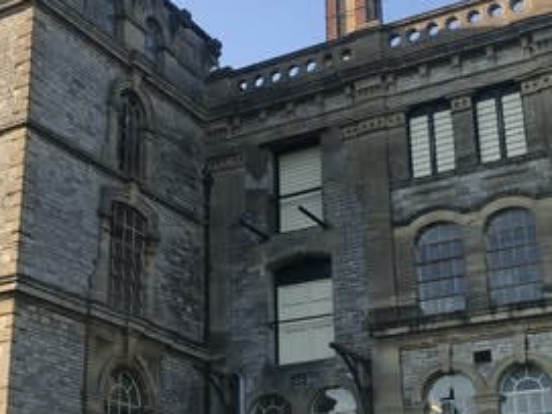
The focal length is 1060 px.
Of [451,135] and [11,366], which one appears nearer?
[11,366]

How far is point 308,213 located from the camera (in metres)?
25.1

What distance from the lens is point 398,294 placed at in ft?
77.8

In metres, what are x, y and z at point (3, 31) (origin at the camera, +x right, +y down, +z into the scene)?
(-5.97, -3.82, 23.12)

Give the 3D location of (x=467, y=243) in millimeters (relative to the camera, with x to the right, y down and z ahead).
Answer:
(4174, 806, 23271)

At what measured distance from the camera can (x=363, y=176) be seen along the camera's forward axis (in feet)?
83.2

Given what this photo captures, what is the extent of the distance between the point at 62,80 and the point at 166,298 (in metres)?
5.65

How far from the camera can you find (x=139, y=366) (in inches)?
919

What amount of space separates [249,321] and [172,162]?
447 cm

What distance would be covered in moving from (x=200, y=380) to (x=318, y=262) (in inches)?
159

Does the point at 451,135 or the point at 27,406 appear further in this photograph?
the point at 451,135

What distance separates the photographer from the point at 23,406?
19.8 meters

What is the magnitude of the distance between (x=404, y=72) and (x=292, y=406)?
328 inches

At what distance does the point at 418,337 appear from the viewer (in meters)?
23.0

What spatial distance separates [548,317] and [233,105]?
10.4 metres

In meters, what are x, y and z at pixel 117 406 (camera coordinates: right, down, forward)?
(-3.43, 4.30, 22.63)

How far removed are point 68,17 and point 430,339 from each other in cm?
1067

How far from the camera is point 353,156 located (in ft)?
84.3

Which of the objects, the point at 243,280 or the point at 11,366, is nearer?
the point at 11,366

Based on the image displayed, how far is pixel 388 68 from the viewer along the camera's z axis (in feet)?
84.0

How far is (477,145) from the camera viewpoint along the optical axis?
79.6 ft
